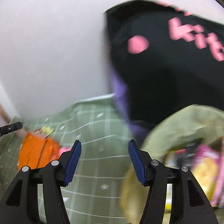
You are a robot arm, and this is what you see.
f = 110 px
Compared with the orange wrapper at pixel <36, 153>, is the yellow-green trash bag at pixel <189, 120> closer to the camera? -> yes
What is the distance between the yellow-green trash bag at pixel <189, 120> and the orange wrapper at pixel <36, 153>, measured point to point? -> 15.0 inches
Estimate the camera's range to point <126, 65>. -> 7.8 inches
